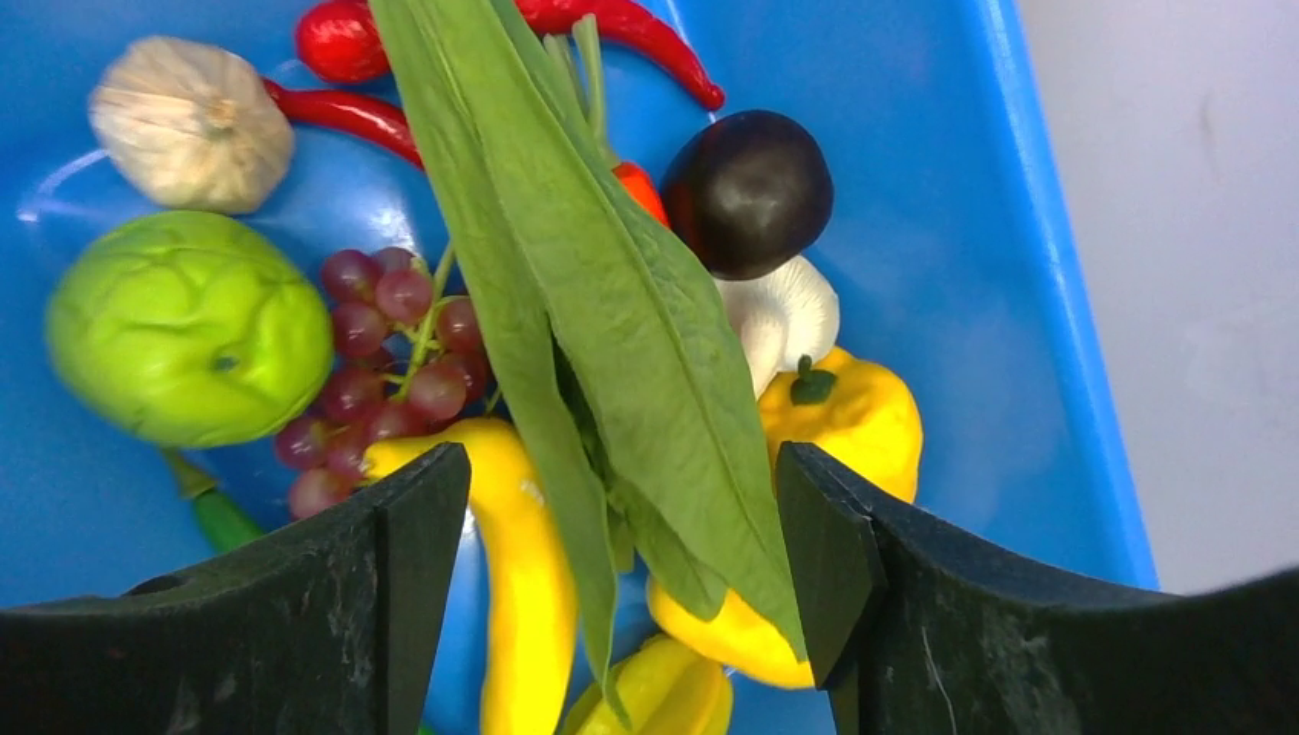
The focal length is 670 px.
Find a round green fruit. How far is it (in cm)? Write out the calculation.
Pixel: (187, 314)
Edge pixels: (106, 418), (275, 249)
Size in pixels = √((275 − 106)² + (418 − 249)²) = 239 px
Physical size ≈ 5.9 cm
Depth = focal length × physical size / size in pixels = 670 × 5.9 / 239 = 16.5 cm
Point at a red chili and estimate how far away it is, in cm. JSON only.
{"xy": [354, 114], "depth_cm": 21.6}
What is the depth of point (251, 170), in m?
0.192
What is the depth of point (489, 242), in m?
0.193
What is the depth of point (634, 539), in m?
0.216
